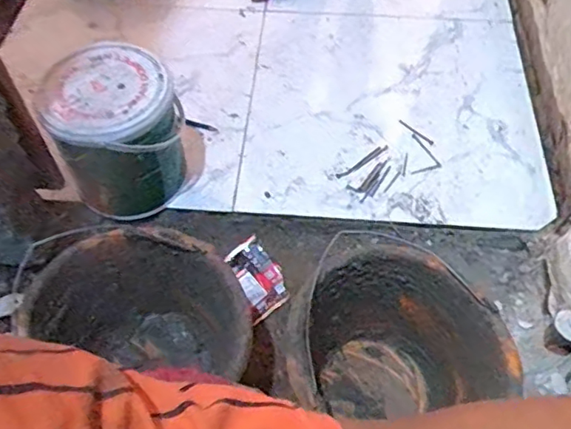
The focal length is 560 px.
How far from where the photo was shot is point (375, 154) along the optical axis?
92.8 cm

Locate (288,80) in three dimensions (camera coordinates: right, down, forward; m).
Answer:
(0.006, -0.250, 1.046)

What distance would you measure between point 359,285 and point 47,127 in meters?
0.43

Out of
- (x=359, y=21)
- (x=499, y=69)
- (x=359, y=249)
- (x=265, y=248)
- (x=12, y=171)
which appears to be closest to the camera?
(x=359, y=249)

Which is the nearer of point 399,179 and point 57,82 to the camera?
point 57,82

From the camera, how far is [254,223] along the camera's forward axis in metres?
0.86

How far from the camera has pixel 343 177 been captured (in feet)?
2.96

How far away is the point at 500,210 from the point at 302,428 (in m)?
0.73

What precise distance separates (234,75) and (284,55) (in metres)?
0.11

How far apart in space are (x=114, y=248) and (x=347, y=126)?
47.2 centimetres

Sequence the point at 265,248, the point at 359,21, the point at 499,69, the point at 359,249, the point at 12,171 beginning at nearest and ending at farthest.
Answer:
the point at 359,249 → the point at 12,171 → the point at 265,248 → the point at 499,69 → the point at 359,21

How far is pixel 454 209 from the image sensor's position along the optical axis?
0.88 m

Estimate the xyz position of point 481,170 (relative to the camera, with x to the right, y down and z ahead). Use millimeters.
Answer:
(324, -73, 925)

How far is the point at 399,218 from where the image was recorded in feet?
2.84

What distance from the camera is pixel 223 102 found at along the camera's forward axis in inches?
39.74

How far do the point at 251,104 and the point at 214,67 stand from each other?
133mm

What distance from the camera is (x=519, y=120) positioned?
983 millimetres

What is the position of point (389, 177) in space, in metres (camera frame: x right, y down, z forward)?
(0.168, -0.059, 0.902)

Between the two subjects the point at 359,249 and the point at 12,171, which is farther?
the point at 12,171

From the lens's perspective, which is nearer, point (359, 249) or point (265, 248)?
point (359, 249)

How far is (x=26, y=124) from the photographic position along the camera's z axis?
0.66 meters

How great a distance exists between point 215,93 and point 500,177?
518mm

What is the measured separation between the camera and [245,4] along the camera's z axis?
117.0 centimetres
